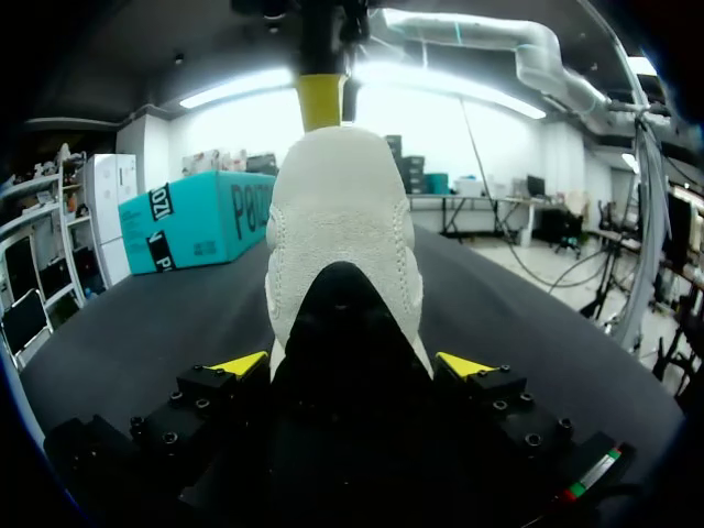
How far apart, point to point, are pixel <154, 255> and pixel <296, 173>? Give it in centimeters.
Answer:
Best guess: 42.6 cm.
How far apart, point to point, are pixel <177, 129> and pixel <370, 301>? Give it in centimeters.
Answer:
Best guess: 420.2 cm.
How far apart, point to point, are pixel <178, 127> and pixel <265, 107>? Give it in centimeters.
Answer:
Best guess: 152.2 cm.
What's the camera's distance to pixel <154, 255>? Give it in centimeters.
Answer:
Looks like 32.8 cm.
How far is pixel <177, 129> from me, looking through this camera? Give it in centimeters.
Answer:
Close to 235.4 cm.
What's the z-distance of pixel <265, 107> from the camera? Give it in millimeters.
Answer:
Roughly 2497 mm.
